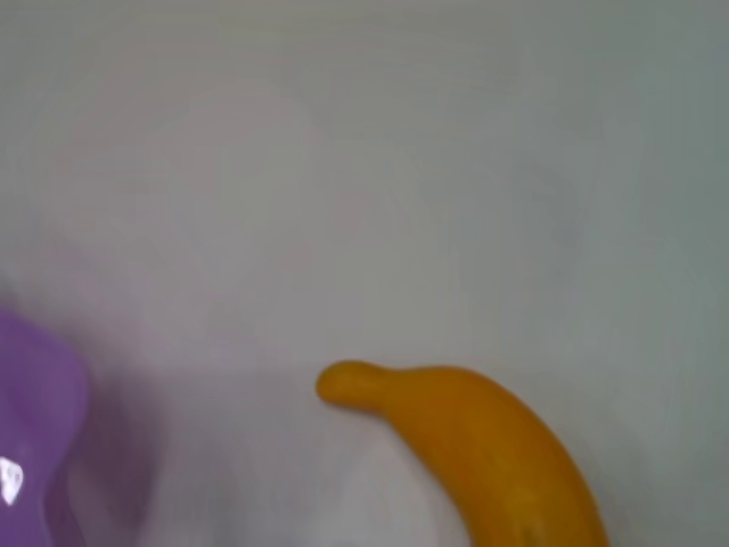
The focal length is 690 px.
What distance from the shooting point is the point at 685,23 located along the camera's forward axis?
0.30m

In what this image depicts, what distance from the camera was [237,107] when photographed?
0.31 m

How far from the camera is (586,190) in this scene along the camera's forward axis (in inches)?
10.67

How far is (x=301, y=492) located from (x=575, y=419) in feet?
0.32

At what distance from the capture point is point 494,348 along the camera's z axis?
250 mm

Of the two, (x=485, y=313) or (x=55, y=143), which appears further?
(x=55, y=143)

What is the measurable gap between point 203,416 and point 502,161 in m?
0.15

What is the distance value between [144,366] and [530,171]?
17.0 cm

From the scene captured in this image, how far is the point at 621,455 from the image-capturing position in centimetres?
22.8

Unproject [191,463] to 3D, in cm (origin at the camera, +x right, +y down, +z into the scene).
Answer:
(-6.4, 6.7, 24.8)

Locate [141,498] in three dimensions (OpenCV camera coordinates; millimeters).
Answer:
(-81, 79, 245)

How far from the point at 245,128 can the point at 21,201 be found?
103mm

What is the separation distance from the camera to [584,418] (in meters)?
0.23

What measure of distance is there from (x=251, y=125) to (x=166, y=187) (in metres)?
0.05

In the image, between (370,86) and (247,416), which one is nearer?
(247,416)

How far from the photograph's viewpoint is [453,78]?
303 millimetres

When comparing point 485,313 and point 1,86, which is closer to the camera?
point 485,313

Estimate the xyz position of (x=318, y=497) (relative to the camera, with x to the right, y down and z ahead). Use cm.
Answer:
(-1.8, 7.6, 23.7)

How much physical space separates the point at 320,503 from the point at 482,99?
176 millimetres

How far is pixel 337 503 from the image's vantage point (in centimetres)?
23.5

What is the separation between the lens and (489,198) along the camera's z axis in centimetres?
27.6

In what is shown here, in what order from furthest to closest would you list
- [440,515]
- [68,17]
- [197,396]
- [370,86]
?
[68,17]
[370,86]
[197,396]
[440,515]

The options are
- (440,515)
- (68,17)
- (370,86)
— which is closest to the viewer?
(440,515)
